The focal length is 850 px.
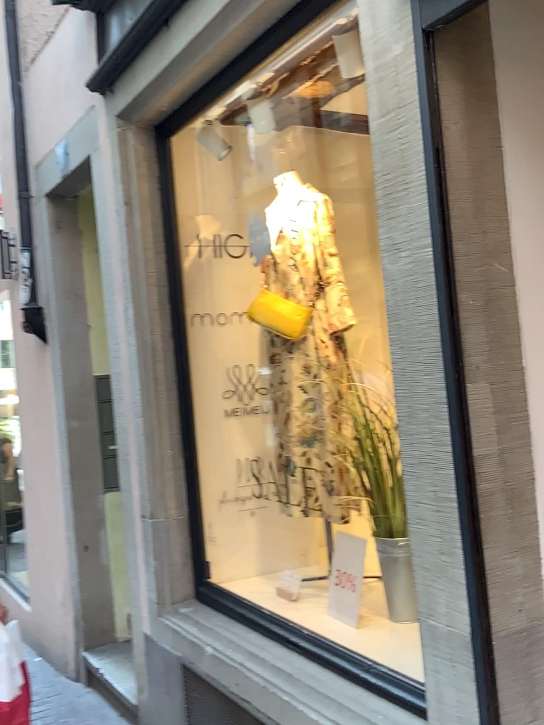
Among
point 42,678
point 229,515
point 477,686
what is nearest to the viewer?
point 477,686

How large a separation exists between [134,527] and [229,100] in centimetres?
180

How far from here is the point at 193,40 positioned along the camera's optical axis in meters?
2.80

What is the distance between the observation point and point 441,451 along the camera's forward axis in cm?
183

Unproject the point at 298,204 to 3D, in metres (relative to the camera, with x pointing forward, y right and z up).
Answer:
(3.39, 0.10, 0.63)

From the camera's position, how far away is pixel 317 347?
331 cm

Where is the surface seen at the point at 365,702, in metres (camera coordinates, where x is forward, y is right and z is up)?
(2.33, 0.25, -0.92)

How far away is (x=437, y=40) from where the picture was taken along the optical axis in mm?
1811

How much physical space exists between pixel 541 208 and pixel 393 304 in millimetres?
398

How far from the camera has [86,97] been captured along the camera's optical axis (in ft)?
12.9

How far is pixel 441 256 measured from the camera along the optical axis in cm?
179

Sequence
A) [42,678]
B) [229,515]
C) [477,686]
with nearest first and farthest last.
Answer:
[477,686] < [229,515] < [42,678]

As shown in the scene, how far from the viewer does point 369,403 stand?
10.1 ft

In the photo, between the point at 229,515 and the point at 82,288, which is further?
the point at 82,288

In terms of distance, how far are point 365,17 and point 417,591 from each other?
1.30 meters

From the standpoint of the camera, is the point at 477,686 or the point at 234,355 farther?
the point at 234,355

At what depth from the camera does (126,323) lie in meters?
3.58

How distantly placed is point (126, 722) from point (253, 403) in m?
1.63

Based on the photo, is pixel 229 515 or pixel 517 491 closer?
pixel 517 491

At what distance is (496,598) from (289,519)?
203cm

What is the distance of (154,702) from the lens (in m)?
3.70

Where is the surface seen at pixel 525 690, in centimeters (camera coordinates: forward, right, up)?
(186, 55, -71)

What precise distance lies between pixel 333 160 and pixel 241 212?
2.91 feet
